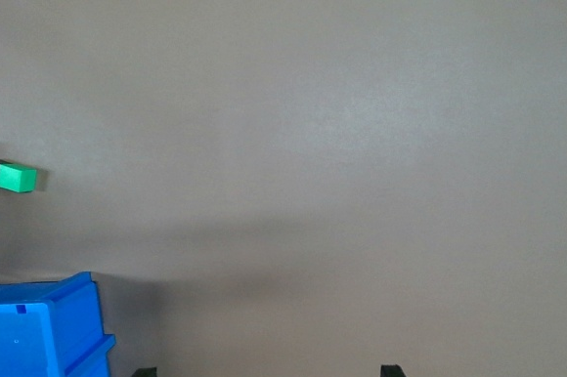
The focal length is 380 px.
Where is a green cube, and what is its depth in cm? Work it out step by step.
Position in the image: (20, 178)
Opposite edges: (14, 191), (18, 165)
Size in the image = √((18 − 14)² + (191 − 165)²) = 26 px
Actual size ≈ 4.0 cm
Distance from the camera = focal length × actual size ÷ size in the image = 380 × 4.0 ÷ 26 = 58.5 cm
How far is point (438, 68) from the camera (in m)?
0.557
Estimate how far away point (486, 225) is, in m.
0.597
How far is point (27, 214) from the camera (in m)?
0.625
